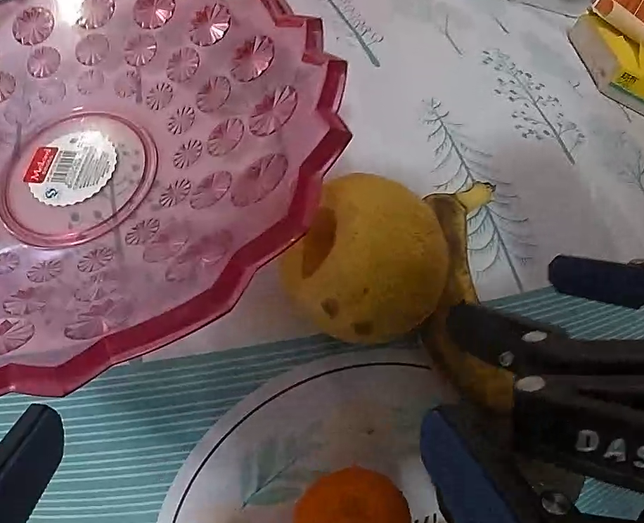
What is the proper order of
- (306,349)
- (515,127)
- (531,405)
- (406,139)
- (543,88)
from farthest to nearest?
(543,88)
(515,127)
(406,139)
(306,349)
(531,405)

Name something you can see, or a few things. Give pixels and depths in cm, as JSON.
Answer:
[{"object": "small printed plate", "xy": [240, 514], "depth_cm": 15.7}, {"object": "pink scalloped dish", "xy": [72, 177], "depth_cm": 20.5}]

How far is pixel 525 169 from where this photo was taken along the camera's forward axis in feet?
0.916

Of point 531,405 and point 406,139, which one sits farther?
point 406,139

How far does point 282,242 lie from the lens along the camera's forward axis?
13.6cm

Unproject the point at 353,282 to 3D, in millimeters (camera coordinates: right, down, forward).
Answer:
(11, 7, 150)

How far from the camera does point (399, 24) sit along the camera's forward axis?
33.0 cm

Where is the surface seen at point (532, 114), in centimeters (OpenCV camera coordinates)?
(17.8, -12.0, 31.2)

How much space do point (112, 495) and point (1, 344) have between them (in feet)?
0.266

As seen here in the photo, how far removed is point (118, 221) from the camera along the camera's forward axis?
0.661 ft

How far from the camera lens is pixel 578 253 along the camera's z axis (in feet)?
0.845

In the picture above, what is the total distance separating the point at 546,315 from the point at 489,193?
3.10 inches

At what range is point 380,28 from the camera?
322 mm

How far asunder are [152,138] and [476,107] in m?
0.229

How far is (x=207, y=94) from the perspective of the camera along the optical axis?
8.75 inches

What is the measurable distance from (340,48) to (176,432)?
0.278 metres

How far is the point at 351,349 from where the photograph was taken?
19.9cm

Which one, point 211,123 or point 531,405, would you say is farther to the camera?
point 211,123
